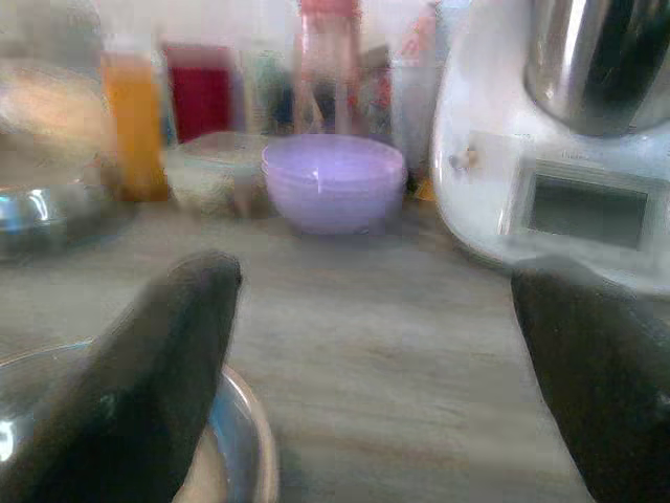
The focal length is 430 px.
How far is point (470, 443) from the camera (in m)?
0.21
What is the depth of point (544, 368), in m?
0.09
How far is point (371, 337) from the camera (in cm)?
27.6
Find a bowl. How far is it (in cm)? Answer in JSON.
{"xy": [333, 183], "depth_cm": 35.0}
